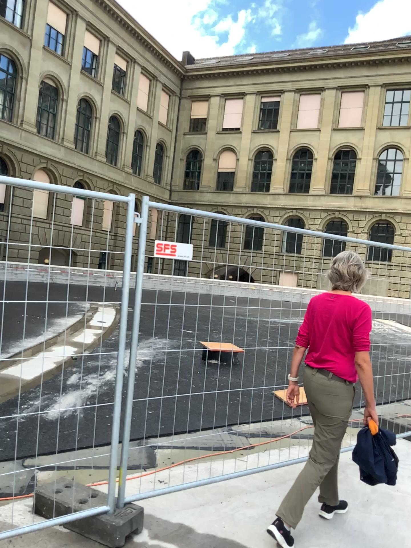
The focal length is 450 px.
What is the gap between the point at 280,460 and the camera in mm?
3791

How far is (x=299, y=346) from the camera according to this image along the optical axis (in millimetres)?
3035

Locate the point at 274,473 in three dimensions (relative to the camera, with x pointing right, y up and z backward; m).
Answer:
(0.52, -1.56, -3.52)

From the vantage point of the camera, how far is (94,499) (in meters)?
2.76

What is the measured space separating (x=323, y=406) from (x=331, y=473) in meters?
0.47

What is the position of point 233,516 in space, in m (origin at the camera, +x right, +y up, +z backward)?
(0.17, -1.58, -2.93)

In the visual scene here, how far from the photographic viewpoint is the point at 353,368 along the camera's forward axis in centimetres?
271

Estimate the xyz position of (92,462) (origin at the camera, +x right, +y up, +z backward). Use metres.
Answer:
(-0.88, -1.46, -3.47)

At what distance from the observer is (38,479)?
2.90 metres

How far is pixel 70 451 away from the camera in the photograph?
354 centimetres

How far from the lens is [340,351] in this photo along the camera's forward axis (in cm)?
276

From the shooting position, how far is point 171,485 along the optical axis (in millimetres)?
3160

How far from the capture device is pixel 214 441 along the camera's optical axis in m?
4.16

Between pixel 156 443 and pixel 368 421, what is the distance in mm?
1956
